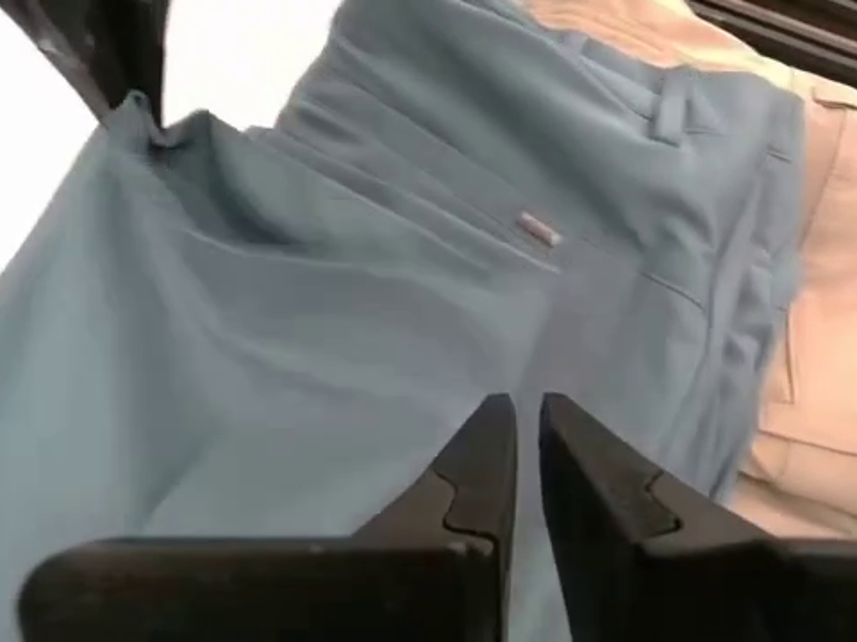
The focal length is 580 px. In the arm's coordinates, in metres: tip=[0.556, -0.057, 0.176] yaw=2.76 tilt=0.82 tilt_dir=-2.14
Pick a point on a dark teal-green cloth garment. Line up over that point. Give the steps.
Dark teal-green cloth garment: at (499, 223)
Where the gripper would land: (429, 507)
Gap right in the image ≈ 0.021 m
Gap up in the image ≈ 0.112 m
Image right, in the arm's axes = (cos(yaw), sin(yaw)) = (cos(2.76), sin(2.76)) = (-0.928, 0.372)
Image up, in the arm's axes = (-sin(yaw), cos(yaw)) = (-0.372, -0.928)
Move = gap right × image right + gap up × image up = 0.021 × (-0.928, 0.372) + 0.112 × (-0.372, -0.928) = (-0.061, -0.096) m
Target = tip + move = (0.556, -0.057) + (-0.061, -0.096) = (0.495, -0.153) m
Distance to move = √((-0.061)² + (-0.096)²) = 0.114 m
Lined up before moving (within 0.02 m)? 0.114 ≥ 0.02, so no
